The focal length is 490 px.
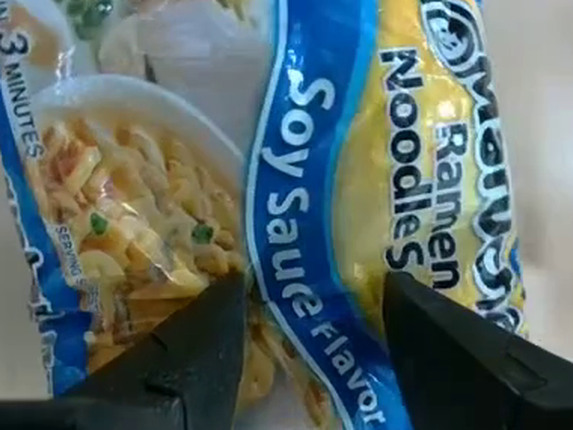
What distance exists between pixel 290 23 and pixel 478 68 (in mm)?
39

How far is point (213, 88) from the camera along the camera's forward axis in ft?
0.290

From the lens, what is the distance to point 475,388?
2.69 inches

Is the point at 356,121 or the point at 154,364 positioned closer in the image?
the point at 154,364

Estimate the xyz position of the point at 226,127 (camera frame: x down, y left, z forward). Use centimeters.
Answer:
(-1.6, 1.1, 9.0)

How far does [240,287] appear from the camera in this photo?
0.097 m

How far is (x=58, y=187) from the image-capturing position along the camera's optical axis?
90 millimetres

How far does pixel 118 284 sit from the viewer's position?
0.300ft

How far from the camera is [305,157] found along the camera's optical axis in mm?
91

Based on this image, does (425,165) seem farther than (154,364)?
Yes

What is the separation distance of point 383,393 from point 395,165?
47mm

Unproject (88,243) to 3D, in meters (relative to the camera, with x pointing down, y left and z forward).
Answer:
(0.005, 0.037, 0.090)

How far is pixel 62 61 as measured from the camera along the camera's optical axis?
88 mm

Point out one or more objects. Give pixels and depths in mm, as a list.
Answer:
- blue soy sauce packet (269, 187): 92 mm

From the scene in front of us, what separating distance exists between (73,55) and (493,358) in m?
0.086

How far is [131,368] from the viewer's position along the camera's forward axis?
6.5 cm

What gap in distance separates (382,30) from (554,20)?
84 mm
